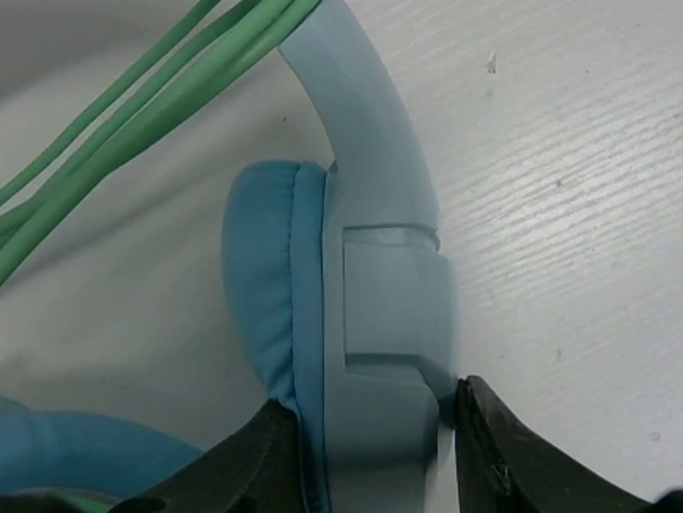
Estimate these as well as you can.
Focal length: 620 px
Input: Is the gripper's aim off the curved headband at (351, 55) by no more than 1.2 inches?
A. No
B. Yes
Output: A.
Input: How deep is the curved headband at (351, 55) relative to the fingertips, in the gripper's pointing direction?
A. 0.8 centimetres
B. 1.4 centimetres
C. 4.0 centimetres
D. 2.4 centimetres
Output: D.
